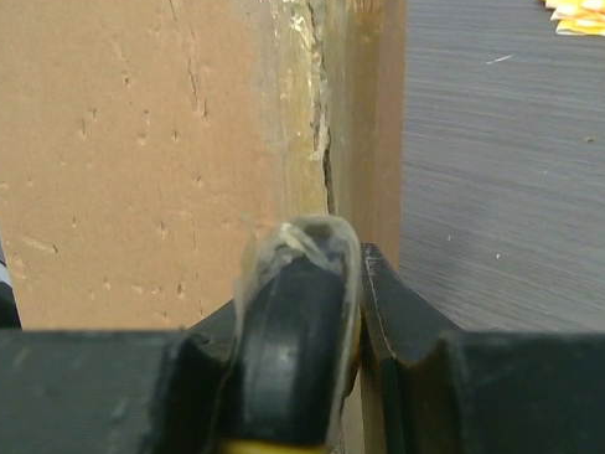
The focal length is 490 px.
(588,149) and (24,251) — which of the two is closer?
(24,251)

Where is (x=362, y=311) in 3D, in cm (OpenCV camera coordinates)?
(1.2, 1.6, 9.4)

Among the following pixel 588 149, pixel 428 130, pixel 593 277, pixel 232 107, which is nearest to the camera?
pixel 232 107

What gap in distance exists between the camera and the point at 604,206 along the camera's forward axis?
0.297 metres

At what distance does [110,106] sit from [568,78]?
361 millimetres

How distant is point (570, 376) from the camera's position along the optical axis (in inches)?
1.26

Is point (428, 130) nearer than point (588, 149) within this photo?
No

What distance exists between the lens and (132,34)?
158mm

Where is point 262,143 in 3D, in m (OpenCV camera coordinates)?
(-0.012, -0.026, 0.148)

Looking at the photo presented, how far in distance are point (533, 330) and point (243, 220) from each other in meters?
0.193

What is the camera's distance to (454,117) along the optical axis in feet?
1.294

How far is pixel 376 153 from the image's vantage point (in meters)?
0.171

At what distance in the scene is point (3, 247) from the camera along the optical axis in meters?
0.237

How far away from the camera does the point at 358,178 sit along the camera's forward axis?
159 mm

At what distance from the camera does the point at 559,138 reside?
343 millimetres

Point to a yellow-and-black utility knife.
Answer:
(296, 338)

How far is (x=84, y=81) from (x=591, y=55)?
396 millimetres
